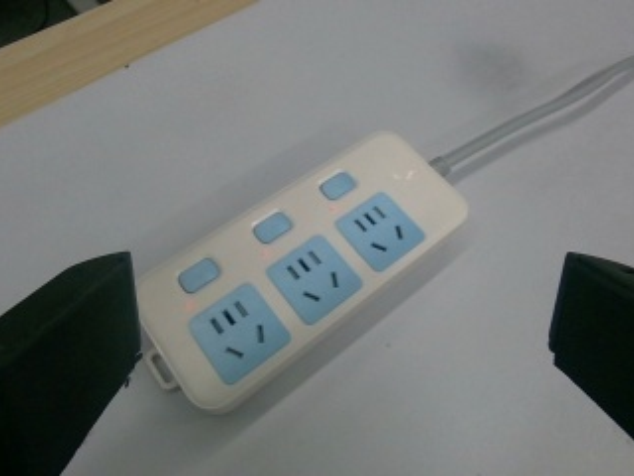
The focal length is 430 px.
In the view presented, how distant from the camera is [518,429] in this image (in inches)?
8.34

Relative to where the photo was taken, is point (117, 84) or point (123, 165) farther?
point (117, 84)

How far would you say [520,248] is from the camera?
255mm

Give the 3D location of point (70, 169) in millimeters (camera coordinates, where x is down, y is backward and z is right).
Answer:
(-41, -252, -148)

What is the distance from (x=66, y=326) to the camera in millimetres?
65

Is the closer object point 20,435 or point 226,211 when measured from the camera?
point 20,435

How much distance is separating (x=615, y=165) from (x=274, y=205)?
232 millimetres

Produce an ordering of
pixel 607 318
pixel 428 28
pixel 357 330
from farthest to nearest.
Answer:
1. pixel 428 28
2. pixel 357 330
3. pixel 607 318

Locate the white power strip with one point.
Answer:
[306, 268]

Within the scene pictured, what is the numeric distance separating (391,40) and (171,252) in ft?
0.73

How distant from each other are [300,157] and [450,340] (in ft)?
0.45

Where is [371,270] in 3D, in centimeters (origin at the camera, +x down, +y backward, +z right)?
(1.5, -20.5, 2.6)

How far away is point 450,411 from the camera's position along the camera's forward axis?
0.698 feet

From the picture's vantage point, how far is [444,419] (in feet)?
0.69

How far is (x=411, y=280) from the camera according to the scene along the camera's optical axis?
241 mm

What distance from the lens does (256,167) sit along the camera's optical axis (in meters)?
0.26

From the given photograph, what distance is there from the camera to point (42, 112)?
26.8 cm

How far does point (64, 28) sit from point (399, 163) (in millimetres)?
290
